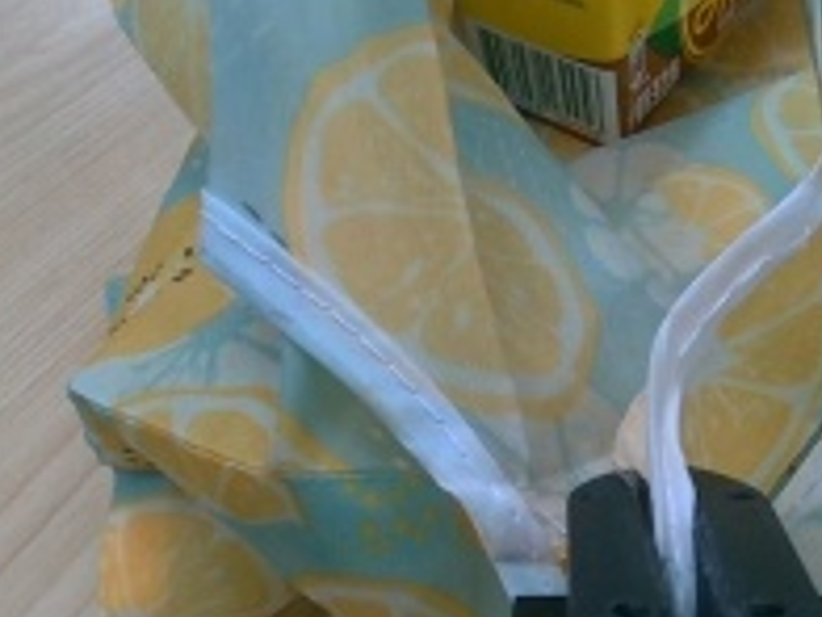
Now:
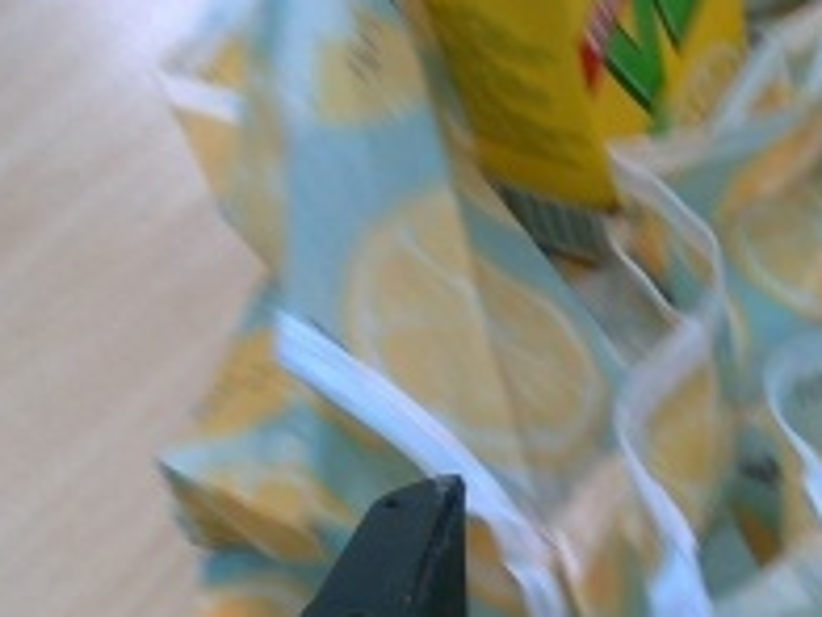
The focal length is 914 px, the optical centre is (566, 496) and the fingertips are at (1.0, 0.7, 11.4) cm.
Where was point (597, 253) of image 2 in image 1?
[594, 125]
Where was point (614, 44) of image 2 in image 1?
out of view
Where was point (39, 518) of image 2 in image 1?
out of view
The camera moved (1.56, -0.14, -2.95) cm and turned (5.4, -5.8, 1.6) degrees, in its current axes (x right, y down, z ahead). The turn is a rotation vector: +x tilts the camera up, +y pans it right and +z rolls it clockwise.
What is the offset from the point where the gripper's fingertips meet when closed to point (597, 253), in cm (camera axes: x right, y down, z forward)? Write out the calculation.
Match in image 1: (594, 125)
Lens distortion: small
Corrected for the turn = (594, 125) rotated by (-5.4, 5.8, -1.6) degrees = (676, 218)
Shift in x = 676 - 597 = 79 px
Pixels from centre = 676 - 566 = 110 px
Depth = (focal length × move right - pixels from centre × move ahead) / shift = (914 × 1.56 - 110 × (-2.95)) / 79 = (1425.84 - (-324.5)) / 79 = 1750.34 / 79 = 22.2 cm
Right of the camera = (x - centre x) × depth / focal length = (597 - 566) × 22.2 / 914 = 0.8 cm
Down from the camera = (y - centre y) × depth / focal length = (253 - 496) × 22.2 / 914 = -5.9 cm
Offset = (right, down, depth) - fingertips = (0.8, -5.9, 22.2) - (1.0, 0.7, 11.4) = (-0.2, -6.6, 10.8) cm
Between the fingers? no
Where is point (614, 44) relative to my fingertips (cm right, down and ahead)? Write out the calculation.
Match in image 1: out of view, so can't triangulate
Depth ≈ 19.4 cm
Right of the camera = (x - centre x) × depth / focal length = (614 - 566) × 19.4 / 914 = 1.0 cm
Down from the camera = (y - centre y) × depth / focal length = (44 - 496) × 19.4 / 914 = -9.6 cm
Offset = (right, down, depth) - fingertips = (1.0, -9.6, 19.4) - (1.0, 0.7, 11.4) = (0.0, -10.3, 8.0) cm
Between the fingers? no
